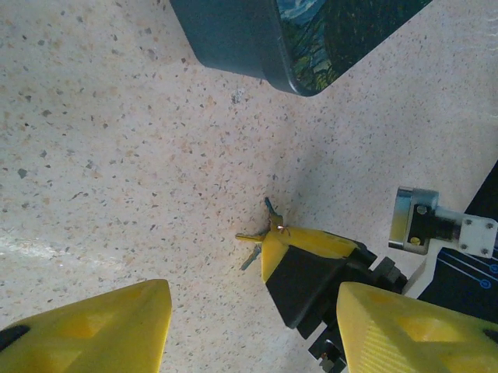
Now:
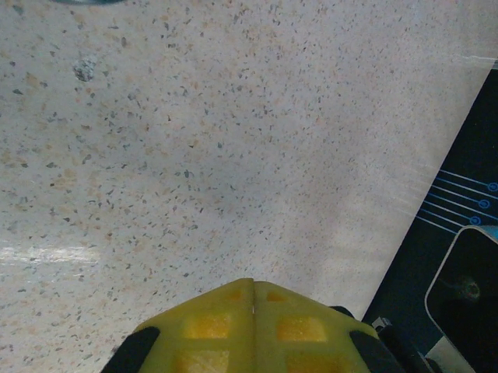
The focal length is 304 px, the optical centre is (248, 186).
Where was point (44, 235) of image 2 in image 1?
[185, 202]
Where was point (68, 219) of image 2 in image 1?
[200, 194]
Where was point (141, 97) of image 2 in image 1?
[261, 118]
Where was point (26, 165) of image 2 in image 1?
[191, 152]
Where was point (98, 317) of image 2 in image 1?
[195, 275]
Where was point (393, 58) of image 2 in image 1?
[430, 110]
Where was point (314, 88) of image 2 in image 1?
[368, 126]
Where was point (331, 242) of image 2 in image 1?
hidden
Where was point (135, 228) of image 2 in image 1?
[234, 211]
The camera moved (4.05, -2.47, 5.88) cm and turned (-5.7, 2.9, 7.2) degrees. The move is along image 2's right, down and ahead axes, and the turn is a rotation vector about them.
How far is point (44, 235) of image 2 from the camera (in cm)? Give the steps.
In image 1: (185, 202)
Lens distortion: small
Without the rotation = (185, 202) rotated by (5.7, -2.9, -7.2) degrees = (170, 181)
Parallax in x = 170 - 44 = 126 px
Pixels from centre = 170 - 248 = -78 px
Depth = (focal length * move right - pixels from centre * move ahead) / parallax = (304 * 4.05 - (-78) * 5.88) / 126 = (1231.2 - (-458.64)) / 126 = 1689.84 / 126 = 13.4 cm
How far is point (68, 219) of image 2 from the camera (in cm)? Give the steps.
In image 1: (200, 194)
Lens distortion: small
Without the rotation = (200, 194) rotated by (5.7, -2.9, -7.2) degrees = (184, 171)
Parallax in x = 184 - 68 = 116 px
Pixels from centre = 184 - 248 = -64 px
Depth = (focal length * move right - pixels from centre * move ahead) / parallax = (304 * 4.05 - (-64) * 5.88) / 116 = (1231.2 - (-376.32)) / 116 = 1607.52 / 116 = 13.9 cm
